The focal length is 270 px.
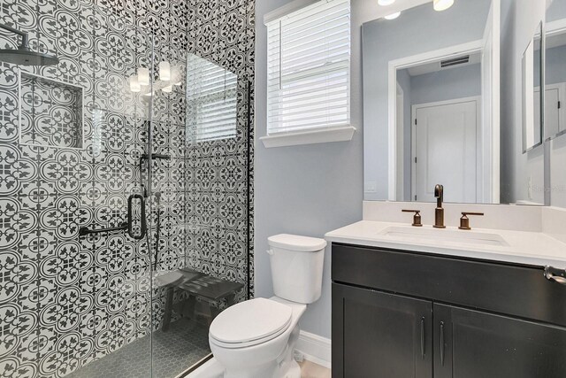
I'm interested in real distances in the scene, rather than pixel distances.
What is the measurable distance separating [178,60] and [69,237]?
1.34 metres

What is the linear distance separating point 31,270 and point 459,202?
2.31m

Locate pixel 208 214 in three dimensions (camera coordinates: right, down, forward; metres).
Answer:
(-0.57, 0.20, 2.05)

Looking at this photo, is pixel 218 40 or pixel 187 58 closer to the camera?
pixel 187 58

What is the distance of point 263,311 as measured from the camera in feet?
4.66

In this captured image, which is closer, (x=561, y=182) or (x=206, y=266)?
(x=561, y=182)

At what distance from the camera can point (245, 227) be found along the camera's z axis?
211 cm

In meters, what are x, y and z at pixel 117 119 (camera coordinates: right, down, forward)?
(-1.08, -0.45, 1.74)

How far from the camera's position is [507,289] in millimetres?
888

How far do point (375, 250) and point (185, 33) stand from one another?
2.55 metres

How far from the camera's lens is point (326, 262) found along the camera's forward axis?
173cm

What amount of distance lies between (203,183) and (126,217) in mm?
560

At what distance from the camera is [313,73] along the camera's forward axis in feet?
6.01

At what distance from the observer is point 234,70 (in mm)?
2182

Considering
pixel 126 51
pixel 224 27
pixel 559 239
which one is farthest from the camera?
pixel 224 27

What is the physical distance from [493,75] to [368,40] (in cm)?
69

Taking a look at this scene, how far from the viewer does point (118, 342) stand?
1.74 meters

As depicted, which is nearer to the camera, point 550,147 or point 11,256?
point 550,147

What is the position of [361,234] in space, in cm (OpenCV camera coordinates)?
(35, 20, 121)

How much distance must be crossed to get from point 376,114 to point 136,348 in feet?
6.86

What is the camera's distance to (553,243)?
3.33ft

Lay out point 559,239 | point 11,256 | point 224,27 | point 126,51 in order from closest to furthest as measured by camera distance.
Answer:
point 559,239, point 11,256, point 126,51, point 224,27

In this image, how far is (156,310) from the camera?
1774 millimetres
